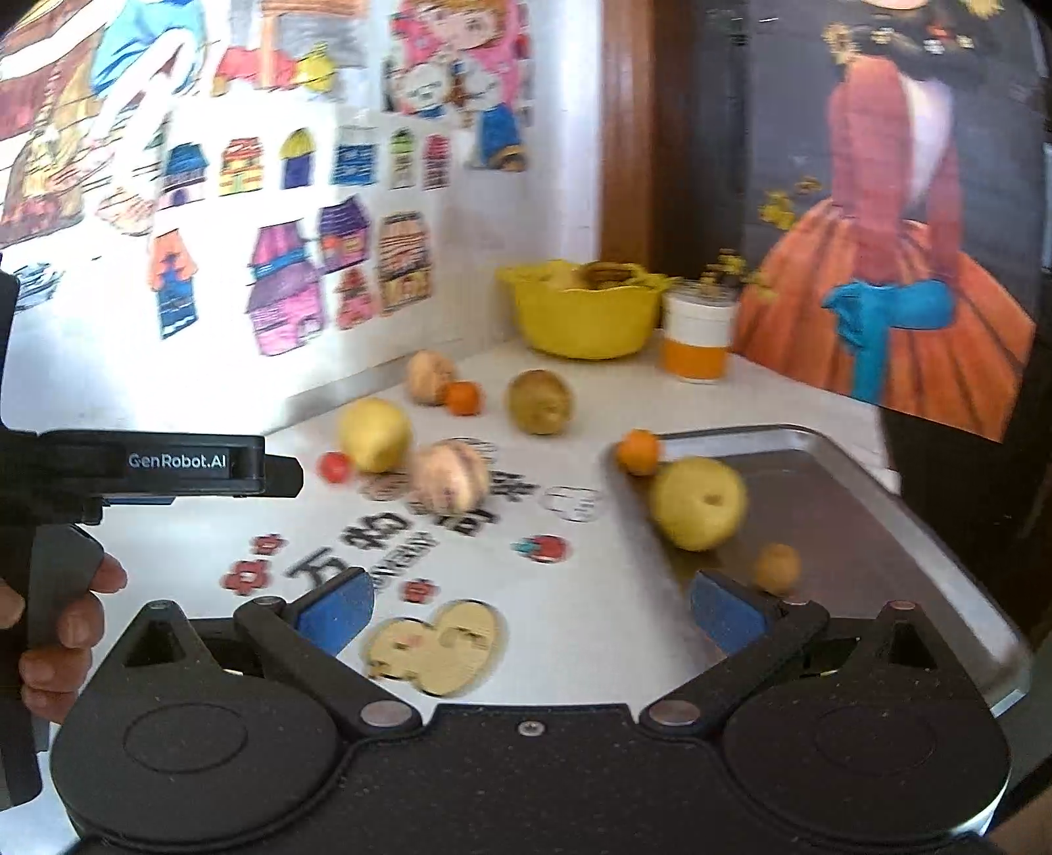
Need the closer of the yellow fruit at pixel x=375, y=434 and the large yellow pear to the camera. Between the yellow fruit at pixel x=375, y=434 and the large yellow pear, the one more in the foreground is the large yellow pear.
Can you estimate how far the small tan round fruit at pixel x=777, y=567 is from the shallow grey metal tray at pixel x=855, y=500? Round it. The real-world distance between the shallow grey metal tray and the small tan round fruit at pixel x=777, y=567 is approximately 14 centimeters.
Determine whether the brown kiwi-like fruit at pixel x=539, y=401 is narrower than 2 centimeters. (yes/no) No.
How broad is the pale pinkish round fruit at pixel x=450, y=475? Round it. To grasp the pale pinkish round fruit at pixel x=450, y=475, the gripper must open about 5 centimeters.
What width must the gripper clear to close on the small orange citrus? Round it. For the small orange citrus, the width is 3 centimeters.
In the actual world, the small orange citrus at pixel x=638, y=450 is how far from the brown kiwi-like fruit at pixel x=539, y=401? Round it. In the real scene, the small orange citrus and the brown kiwi-like fruit at pixel x=539, y=401 are separated by 9 centimeters, point to point.
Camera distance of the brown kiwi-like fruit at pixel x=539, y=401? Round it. The brown kiwi-like fruit at pixel x=539, y=401 has a depth from the camera of 39 centimeters.
